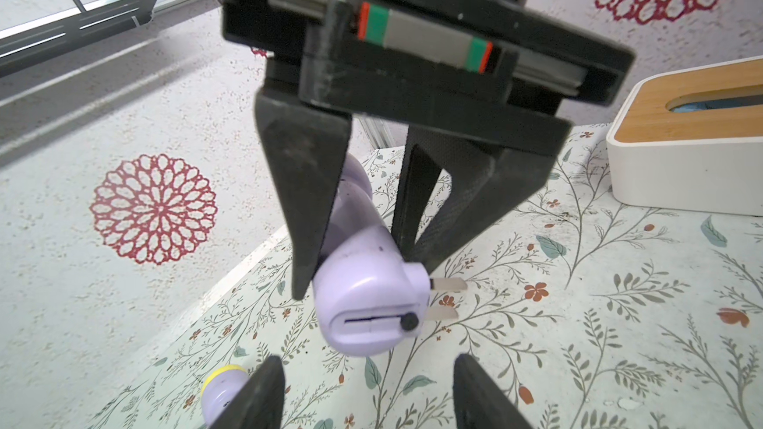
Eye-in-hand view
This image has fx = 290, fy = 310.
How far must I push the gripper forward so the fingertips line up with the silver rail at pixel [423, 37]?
0.6 centimetres in the pointing direction.

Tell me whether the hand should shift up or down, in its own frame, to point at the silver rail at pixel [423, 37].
Shift up.

